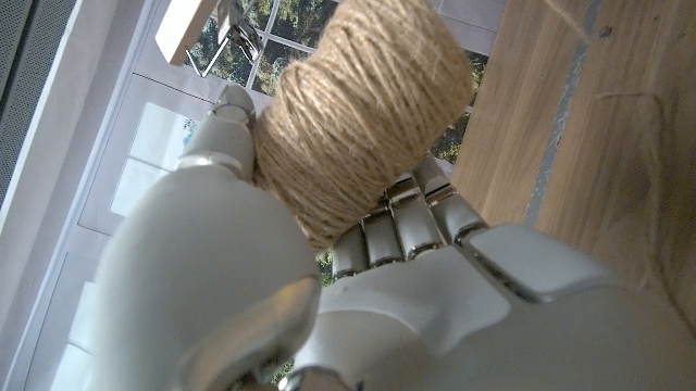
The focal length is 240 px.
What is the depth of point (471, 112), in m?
0.528
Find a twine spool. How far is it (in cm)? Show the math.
Location: (371, 99)
Edge pixels: (301, 62), (415, 164)
Apparent size = √((415 - 301)² + (164 - 62)²) = 153 px
True size ≈ 5.7 cm
Distance from the camera = focal length · true size / apparent size = 240 · 5.7 / 153 = 8.9 cm
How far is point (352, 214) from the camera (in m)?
0.102
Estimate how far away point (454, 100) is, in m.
0.091
